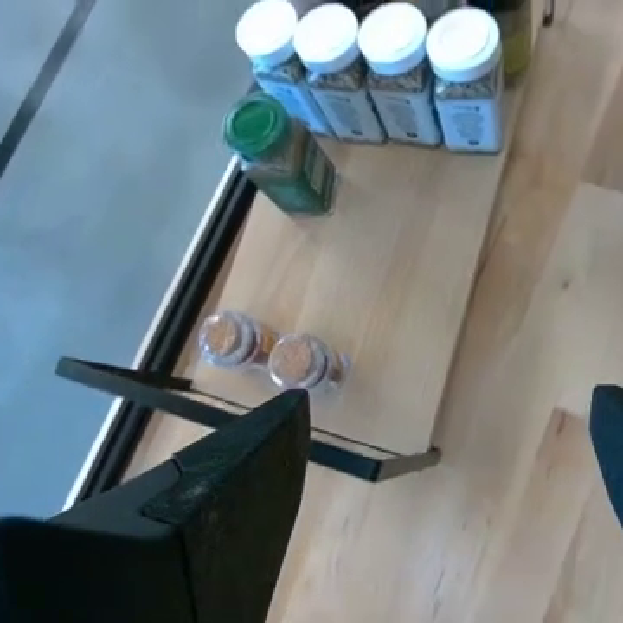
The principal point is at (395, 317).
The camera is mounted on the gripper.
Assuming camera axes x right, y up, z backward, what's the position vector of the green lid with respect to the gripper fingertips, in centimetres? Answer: [-9.7, 14.2, -24.6]
